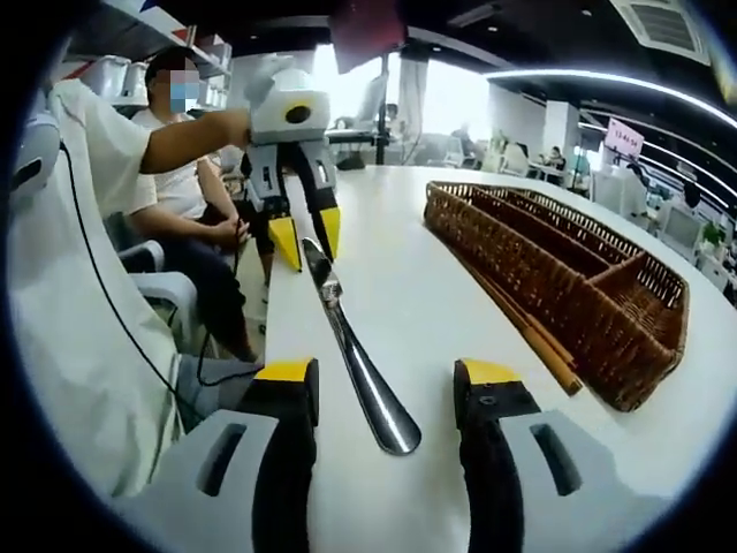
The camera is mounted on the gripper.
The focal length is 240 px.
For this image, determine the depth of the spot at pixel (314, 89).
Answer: I'd say 6.5 inches.
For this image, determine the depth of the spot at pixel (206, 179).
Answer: I'd say 30.8 inches.
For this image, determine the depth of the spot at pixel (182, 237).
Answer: I'd say 22.2 inches.
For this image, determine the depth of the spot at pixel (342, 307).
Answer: I'd say 6.7 inches.
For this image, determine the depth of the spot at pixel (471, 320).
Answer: I'd say 6.4 inches.
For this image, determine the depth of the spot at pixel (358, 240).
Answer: I'd say 10.5 inches.
